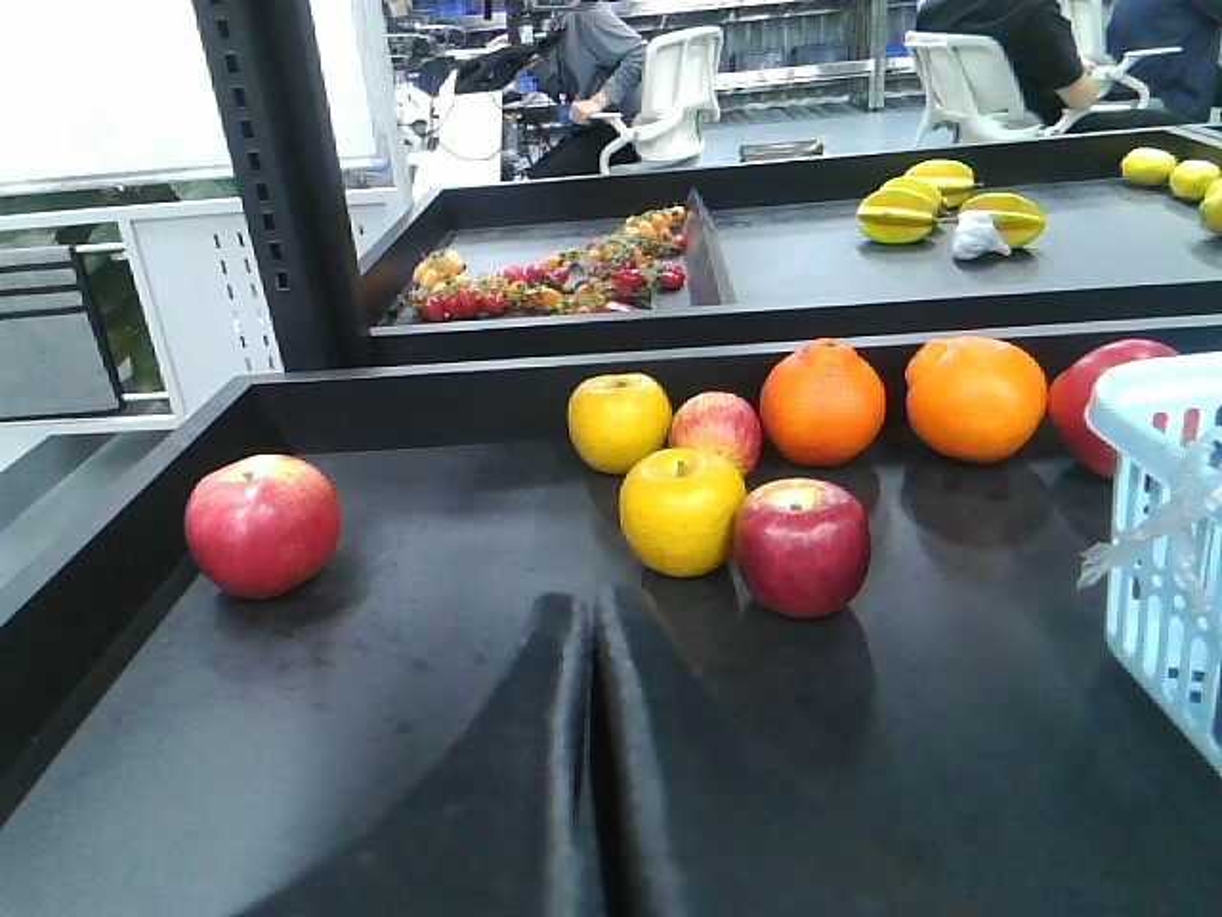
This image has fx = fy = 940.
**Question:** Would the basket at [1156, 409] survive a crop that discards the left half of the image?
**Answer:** Yes

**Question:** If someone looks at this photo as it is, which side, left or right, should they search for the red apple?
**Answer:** Right

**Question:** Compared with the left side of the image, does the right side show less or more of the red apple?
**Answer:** More

